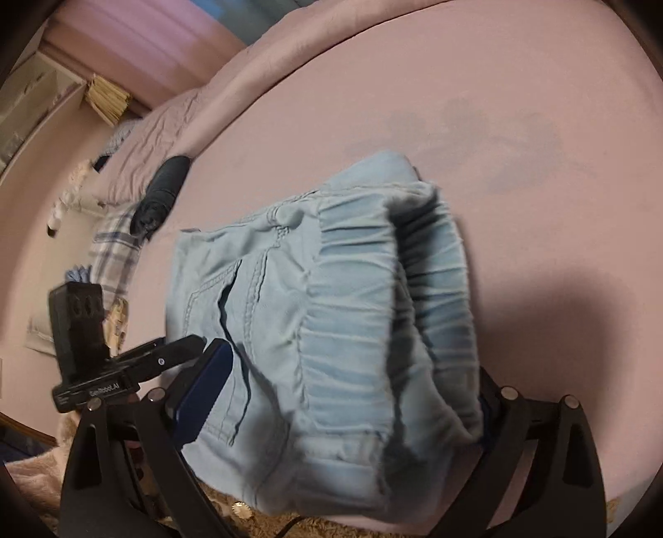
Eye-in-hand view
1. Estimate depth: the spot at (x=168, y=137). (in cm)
83.6 cm
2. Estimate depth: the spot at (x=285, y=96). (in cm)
34.9 cm
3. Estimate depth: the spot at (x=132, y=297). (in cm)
50.5 cm
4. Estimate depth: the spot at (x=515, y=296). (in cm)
7.7 cm
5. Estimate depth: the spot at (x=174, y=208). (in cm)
52.3 cm
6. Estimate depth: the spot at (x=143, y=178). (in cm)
75.9 cm
